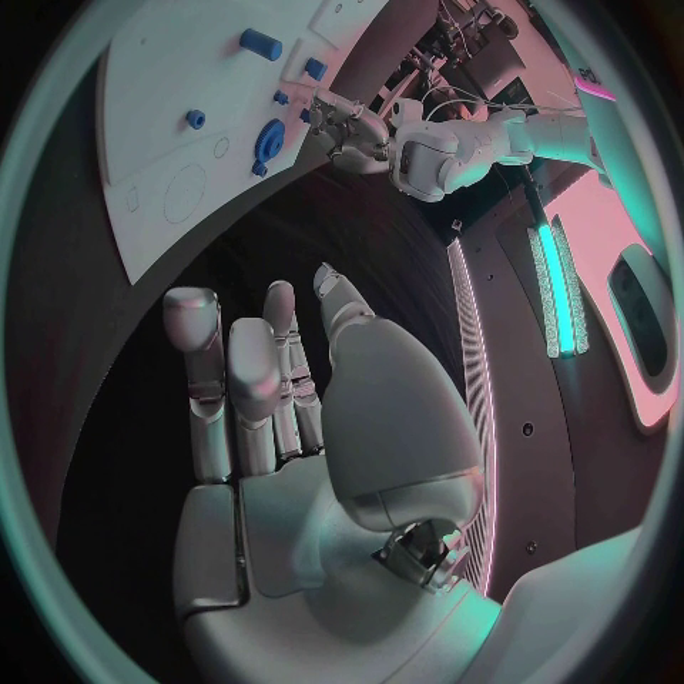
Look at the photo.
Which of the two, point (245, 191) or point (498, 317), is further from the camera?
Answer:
point (498, 317)
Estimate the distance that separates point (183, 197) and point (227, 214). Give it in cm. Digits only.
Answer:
15
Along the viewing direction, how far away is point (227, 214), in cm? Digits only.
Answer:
29
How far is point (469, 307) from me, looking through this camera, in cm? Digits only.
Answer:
167
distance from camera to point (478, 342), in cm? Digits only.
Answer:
141
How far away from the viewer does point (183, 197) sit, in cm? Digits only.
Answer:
15
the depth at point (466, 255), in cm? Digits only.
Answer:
206
